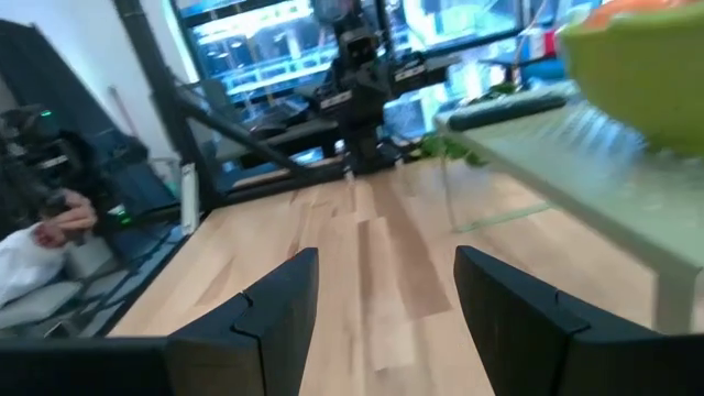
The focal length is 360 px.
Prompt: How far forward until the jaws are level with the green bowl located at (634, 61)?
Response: 66 millimeters

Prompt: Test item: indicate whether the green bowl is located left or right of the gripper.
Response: Right

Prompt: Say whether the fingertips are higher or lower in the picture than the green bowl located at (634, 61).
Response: Lower

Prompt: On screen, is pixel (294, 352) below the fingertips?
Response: Yes

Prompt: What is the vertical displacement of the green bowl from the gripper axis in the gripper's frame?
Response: 58 millimeters up

